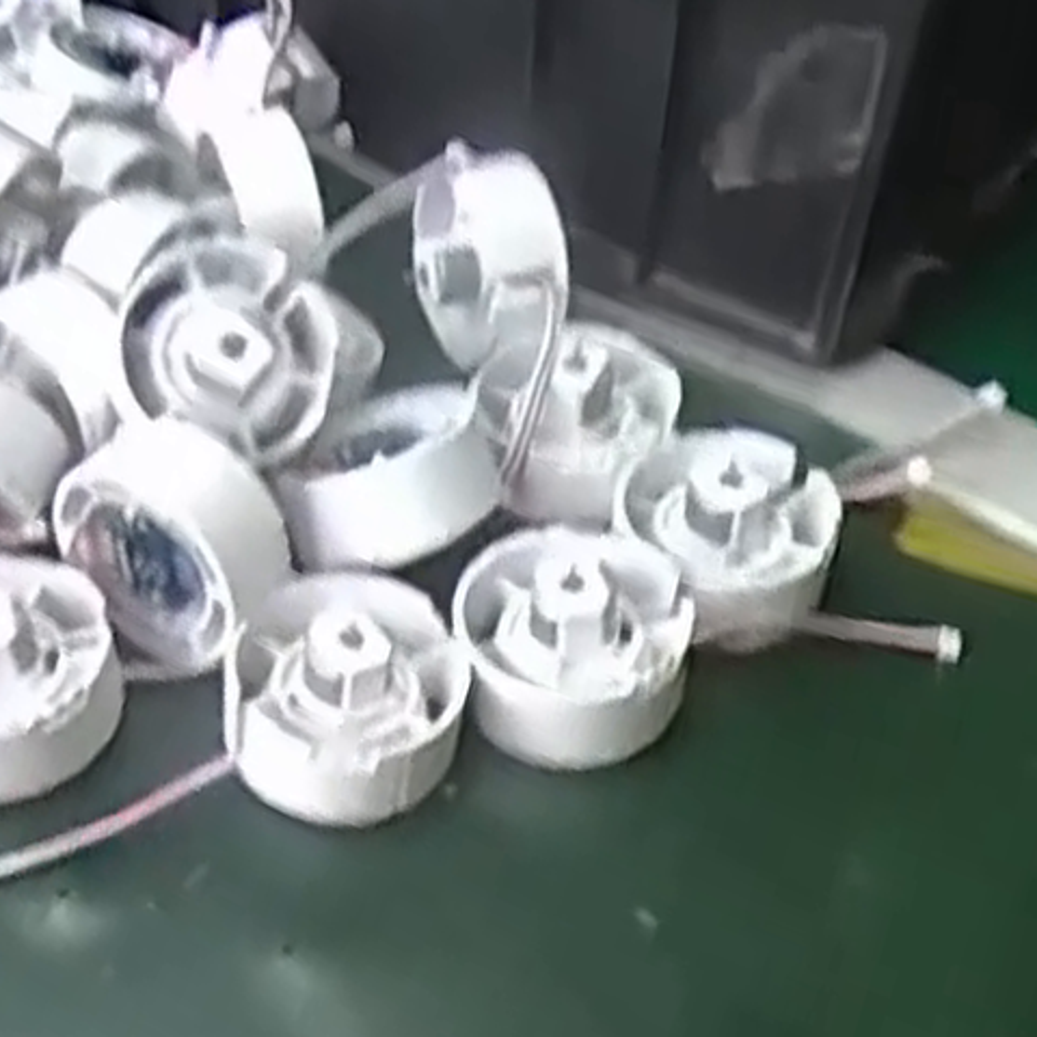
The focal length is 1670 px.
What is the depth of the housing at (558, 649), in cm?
39.2
